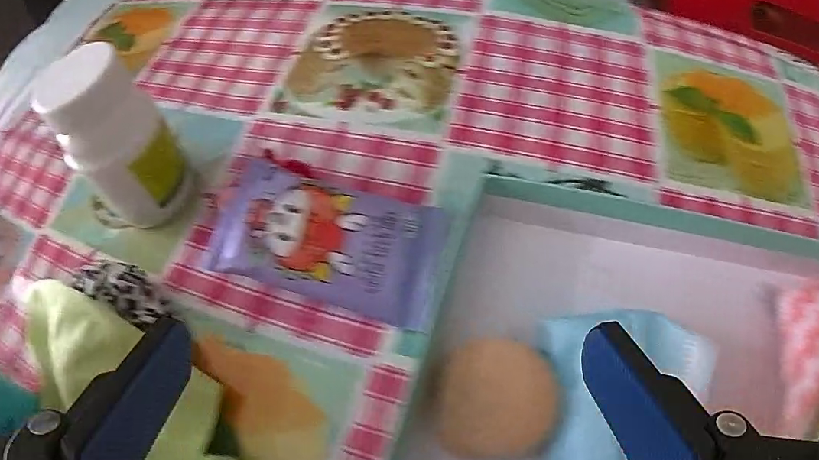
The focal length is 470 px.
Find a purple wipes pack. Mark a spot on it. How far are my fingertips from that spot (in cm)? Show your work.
Where the fingertips would meet: at (387, 314), depth ~ 12.9 cm
Purple wipes pack: at (359, 251), depth ~ 21.2 cm
Ahead = object depth - fingertip depth = 21.2 - 12.9 = 8.3 cm
Right of the fingertips ~ -1.2 cm
Down from the fingertips ~ -0.6 cm
Total distance = sqrt(ahead**2 + right**2 + down**2) = sqrt(8.3**2 + (-1.2)**2 + (-0.6)**2) = 8.4 cm
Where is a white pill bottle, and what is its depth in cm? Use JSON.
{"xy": [113, 134], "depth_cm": 20.1}
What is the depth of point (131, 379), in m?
0.076
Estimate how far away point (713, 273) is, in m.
0.193
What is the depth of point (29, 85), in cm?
36.1
